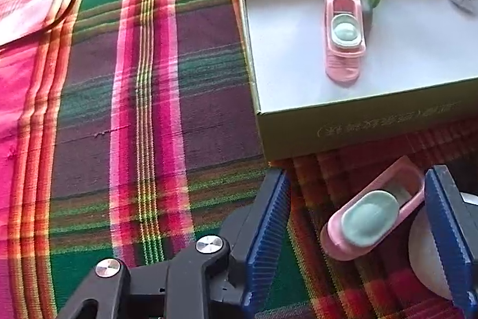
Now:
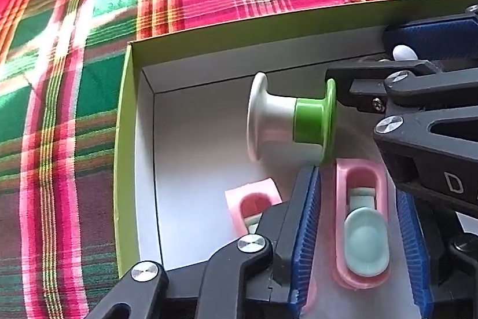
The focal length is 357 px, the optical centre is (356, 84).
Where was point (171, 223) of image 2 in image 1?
[262, 33]
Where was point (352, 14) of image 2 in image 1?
out of view
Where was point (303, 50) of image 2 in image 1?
out of view
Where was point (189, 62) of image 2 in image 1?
out of view
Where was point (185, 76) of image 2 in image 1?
out of view
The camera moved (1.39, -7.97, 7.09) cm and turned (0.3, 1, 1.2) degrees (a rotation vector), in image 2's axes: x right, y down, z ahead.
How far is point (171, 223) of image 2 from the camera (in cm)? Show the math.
Match in image 1: (262, 33)
Lens distortion: too large to triangulate
Estimated depth ~ 11.7 cm
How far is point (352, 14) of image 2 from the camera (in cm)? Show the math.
Match in image 1: out of view, so can't triangulate
Estimated depth ~ 15.7 cm
